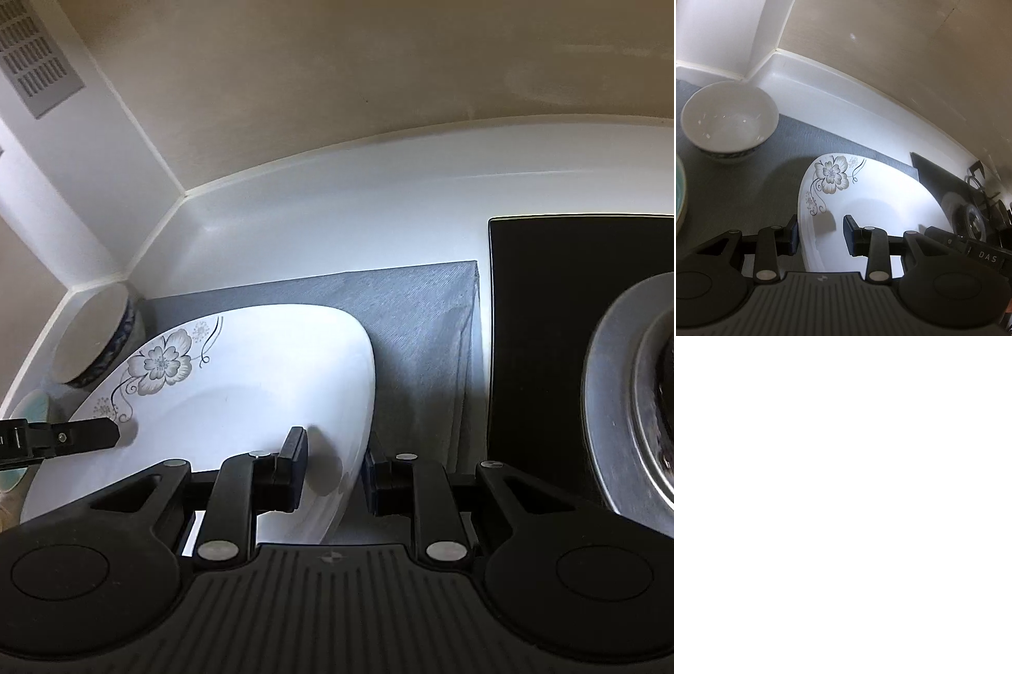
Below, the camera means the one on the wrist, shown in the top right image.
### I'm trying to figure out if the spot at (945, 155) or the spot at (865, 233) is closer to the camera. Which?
spot at (865, 233)

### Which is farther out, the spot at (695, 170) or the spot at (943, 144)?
spot at (943, 144)

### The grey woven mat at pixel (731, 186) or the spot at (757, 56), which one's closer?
grey woven mat at pixel (731, 186)

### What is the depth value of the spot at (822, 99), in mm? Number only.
385

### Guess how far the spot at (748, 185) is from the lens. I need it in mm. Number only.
217

